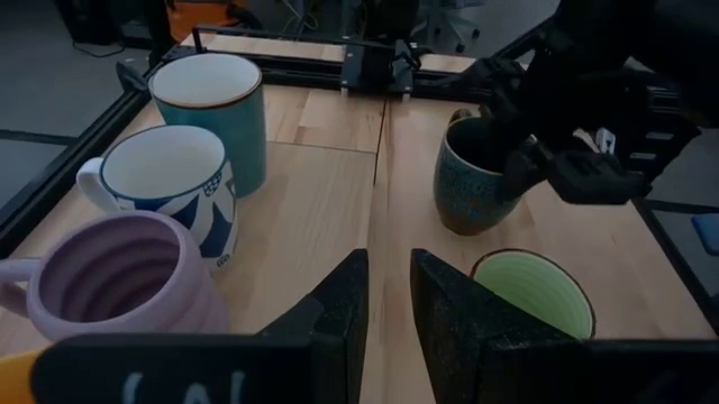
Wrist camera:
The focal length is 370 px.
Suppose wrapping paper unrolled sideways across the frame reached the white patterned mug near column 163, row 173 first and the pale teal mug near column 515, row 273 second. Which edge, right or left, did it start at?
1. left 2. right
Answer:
1
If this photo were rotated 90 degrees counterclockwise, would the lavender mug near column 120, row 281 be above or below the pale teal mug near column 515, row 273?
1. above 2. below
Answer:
2
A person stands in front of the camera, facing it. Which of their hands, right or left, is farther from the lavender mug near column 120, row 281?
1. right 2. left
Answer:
2
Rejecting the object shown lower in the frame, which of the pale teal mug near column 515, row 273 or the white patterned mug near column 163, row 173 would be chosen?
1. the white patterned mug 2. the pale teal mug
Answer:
1
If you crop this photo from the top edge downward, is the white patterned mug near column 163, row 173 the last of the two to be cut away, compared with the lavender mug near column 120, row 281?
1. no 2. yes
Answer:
1
